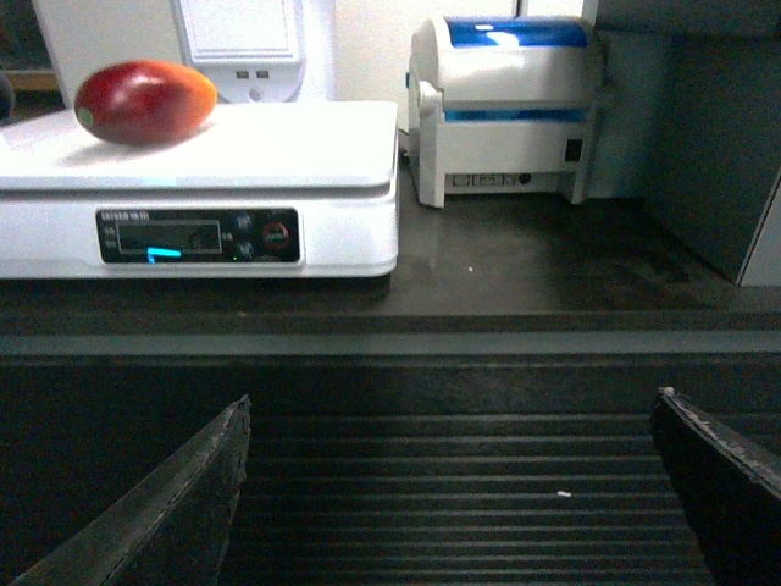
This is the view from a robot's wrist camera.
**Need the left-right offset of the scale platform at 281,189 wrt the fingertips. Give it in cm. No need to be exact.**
Left by 9 cm

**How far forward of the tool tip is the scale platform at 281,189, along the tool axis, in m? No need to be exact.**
0.23 m

